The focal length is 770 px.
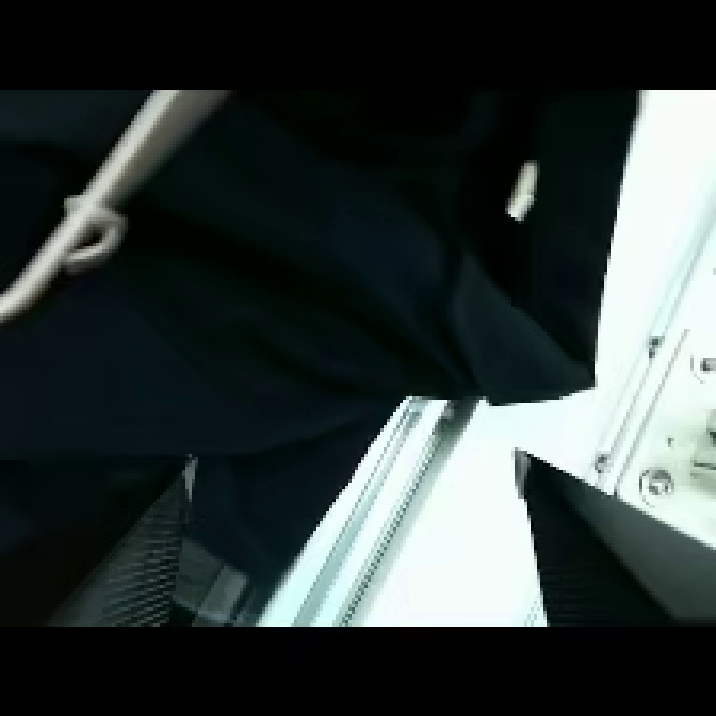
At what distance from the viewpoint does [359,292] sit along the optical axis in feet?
0.966

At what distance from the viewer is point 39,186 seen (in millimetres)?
274

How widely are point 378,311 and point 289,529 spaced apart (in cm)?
9.5

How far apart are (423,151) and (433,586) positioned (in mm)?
192

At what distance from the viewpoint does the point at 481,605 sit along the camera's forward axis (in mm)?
359

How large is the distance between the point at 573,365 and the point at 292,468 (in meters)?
0.123

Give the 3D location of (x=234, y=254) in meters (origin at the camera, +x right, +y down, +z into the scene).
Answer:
(-0.037, -0.044, 0.290)

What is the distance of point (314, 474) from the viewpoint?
311mm

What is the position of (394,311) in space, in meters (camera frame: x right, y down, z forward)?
(0.023, -0.023, 0.295)

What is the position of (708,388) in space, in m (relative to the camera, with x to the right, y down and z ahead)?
(0.184, 0.009, 0.377)

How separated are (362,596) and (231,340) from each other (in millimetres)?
131

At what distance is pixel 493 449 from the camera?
0.360 meters

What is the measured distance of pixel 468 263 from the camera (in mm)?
299

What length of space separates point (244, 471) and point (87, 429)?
6.1cm

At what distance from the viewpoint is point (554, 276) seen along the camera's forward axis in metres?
0.318

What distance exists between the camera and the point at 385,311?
295 millimetres

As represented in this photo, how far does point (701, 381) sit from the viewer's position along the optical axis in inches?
14.89

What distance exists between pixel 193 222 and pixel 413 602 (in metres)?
0.194
